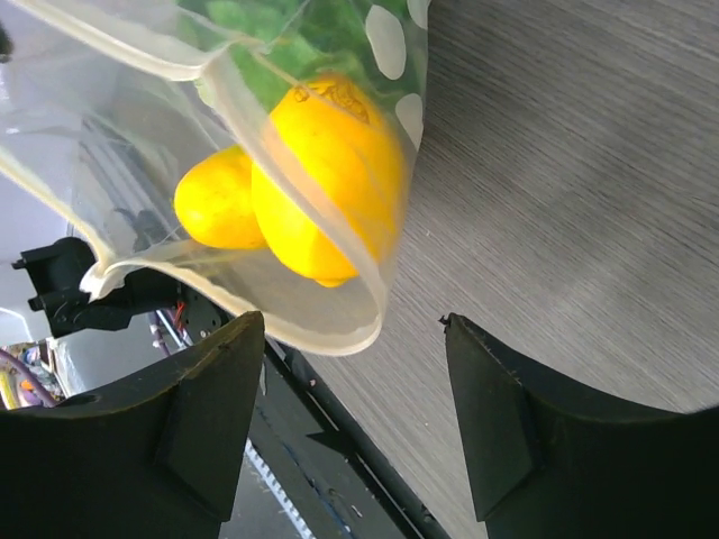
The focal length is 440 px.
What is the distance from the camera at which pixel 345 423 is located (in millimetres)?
411

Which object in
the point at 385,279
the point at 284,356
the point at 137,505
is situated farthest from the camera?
the point at 284,356

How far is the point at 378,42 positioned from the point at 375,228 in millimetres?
80

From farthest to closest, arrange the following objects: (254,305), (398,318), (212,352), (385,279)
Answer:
(398,318) → (254,305) → (385,279) → (212,352)

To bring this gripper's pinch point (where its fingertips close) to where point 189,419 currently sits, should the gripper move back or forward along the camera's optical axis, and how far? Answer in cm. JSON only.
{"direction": "back", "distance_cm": 6.4}

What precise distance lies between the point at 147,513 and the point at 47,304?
1.299 feet

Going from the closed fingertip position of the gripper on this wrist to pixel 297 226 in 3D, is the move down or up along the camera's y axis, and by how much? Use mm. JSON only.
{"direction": "up", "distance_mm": 34}

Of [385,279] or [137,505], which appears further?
[385,279]

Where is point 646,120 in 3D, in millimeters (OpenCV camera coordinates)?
(141, -73, 215)

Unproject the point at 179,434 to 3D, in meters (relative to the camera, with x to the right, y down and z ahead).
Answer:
(-0.034, 0.030, 0.080)

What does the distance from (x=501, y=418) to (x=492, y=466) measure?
0.047 feet

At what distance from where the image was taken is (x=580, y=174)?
23.7cm

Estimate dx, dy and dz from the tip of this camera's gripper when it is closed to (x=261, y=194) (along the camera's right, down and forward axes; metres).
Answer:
(-0.037, -0.048, 0.027)

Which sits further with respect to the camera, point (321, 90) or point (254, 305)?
point (254, 305)

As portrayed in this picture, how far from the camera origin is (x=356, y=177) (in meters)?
0.164

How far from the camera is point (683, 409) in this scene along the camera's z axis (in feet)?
0.734

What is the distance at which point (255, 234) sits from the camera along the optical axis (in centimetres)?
21.2

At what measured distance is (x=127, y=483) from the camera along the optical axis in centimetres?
6.5

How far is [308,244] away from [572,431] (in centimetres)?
12.7

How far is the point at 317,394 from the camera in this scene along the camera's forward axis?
1.405ft

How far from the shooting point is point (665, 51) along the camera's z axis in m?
0.206

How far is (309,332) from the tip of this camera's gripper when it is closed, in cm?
4.2

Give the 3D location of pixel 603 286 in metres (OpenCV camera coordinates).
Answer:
(0.133, 0.010, 0.239)

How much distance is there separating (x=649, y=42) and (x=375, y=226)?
0.167 metres

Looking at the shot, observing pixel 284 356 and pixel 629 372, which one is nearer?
pixel 629 372

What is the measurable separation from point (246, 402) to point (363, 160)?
9.6 centimetres

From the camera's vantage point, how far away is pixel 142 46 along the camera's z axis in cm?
11.8
